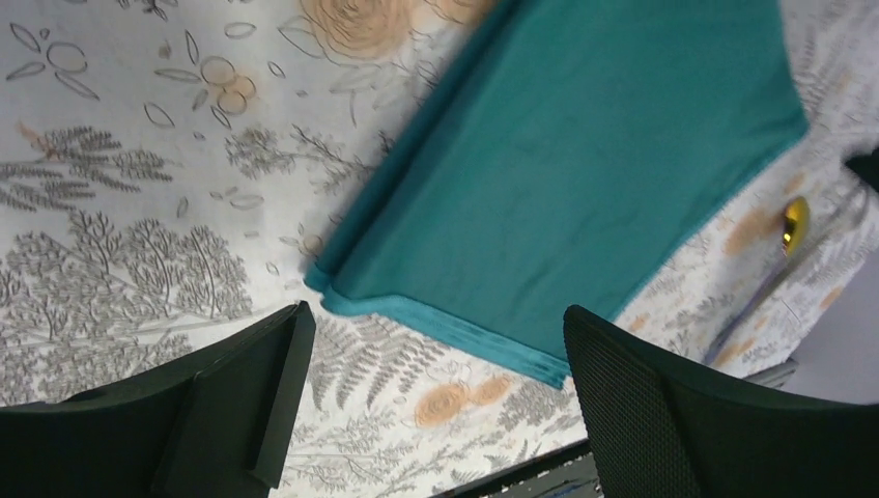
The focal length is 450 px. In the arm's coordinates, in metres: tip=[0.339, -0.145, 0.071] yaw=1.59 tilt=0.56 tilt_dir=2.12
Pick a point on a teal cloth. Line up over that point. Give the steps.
Teal cloth: pixel (612, 109)
Spot straight below the gripper: (371, 229)
Error right in the image ≈ 0.129 m
Error up in the image ≈ 0.035 m
Image right, in the arm's axes = (cos(yaw), sin(yaw)) = (cos(1.59), sin(1.59)) = (-0.019, 1.000)
Image up, in the arm's axes = (-sin(yaw), cos(yaw)) = (-1.000, -0.019)
Move = error right × image right + error up × image up = 0.129 × (-0.019, 1.000) + 0.035 × (-1.000, -0.019) = (-0.037, 0.128) m
Goal = tip + move = (0.339, -0.145) + (-0.037, 0.128) = (0.302, -0.017) m
Distance to move = √((-0.037)² + 0.128²) = 0.133 m
Lined up before the move (within 0.02 m)? 0.133 ≥ 0.02, so no
